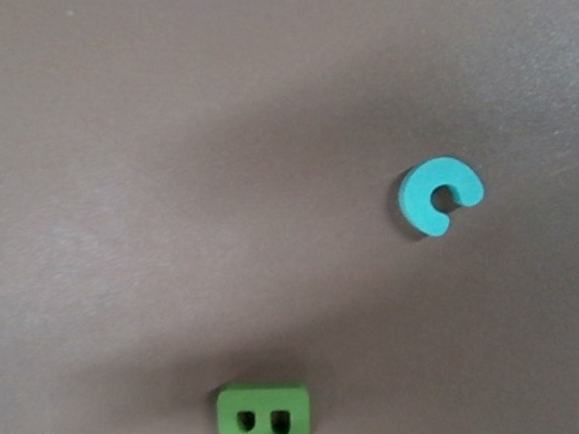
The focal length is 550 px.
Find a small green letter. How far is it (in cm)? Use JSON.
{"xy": [261, 416], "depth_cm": 18.5}
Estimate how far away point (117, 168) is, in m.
0.185
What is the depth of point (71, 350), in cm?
19.2
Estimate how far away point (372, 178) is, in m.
0.182
